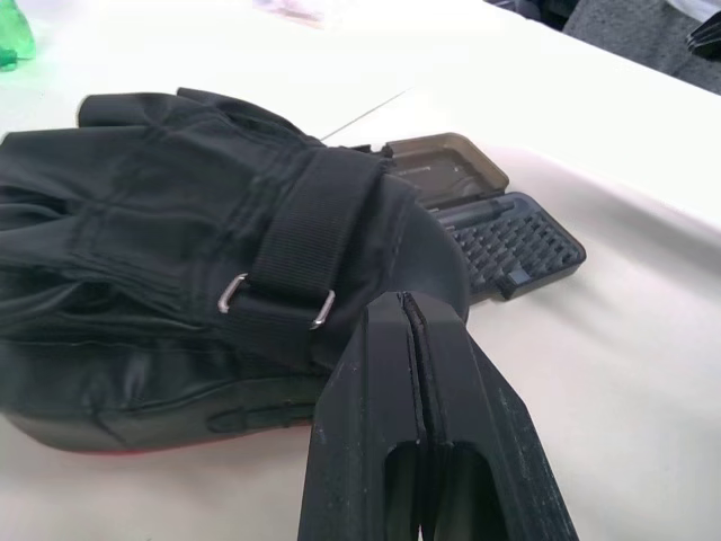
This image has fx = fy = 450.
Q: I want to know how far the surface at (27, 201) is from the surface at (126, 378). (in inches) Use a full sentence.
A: Taking depth into account, the surface at (27, 201) and the surface at (126, 378) are 3.4 in apart.
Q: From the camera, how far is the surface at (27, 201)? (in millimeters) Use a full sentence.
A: The surface at (27, 201) lies at roughly 176 mm from the camera.
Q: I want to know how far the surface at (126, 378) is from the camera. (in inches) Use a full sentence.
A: The distance from the camera to the surface at (126, 378) is 6.1 in.
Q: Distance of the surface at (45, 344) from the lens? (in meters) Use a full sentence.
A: In camera coordinates, the surface at (45, 344) has a depth of 0.159 m.
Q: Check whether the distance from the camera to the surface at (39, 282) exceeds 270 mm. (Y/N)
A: N
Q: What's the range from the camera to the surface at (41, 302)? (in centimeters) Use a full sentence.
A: From where the picture was taken, the surface at (41, 302) is about 15.0 cm away.
